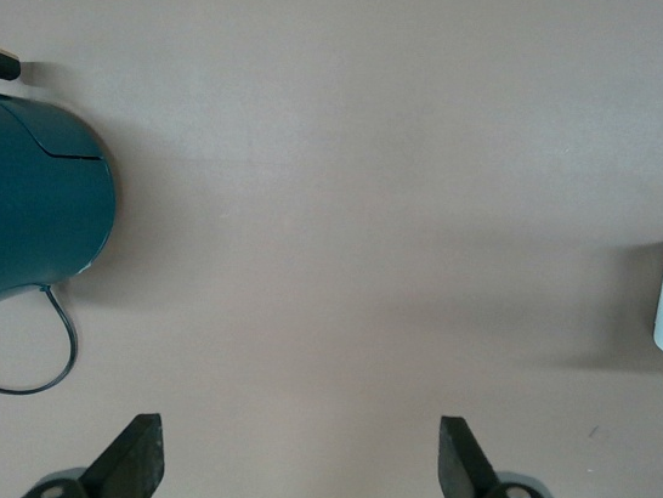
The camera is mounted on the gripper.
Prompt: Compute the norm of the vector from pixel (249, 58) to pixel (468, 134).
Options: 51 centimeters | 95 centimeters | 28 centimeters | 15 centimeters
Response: 28 centimeters

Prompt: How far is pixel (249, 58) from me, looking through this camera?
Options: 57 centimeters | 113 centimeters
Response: 57 centimeters

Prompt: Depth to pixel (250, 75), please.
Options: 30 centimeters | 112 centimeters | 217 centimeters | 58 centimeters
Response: 58 centimeters

